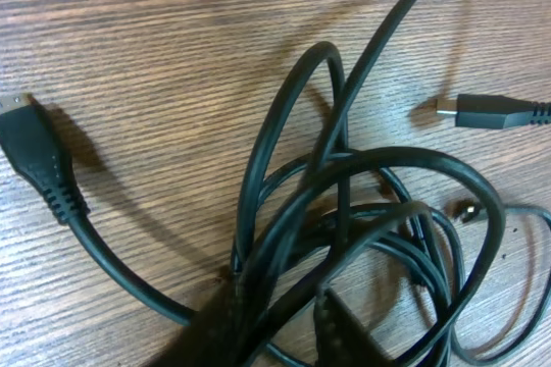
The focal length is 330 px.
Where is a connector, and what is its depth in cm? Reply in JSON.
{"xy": [37, 153], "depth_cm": 10.1}
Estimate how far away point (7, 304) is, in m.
0.114
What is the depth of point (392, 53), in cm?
15.9
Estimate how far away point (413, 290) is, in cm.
18.9
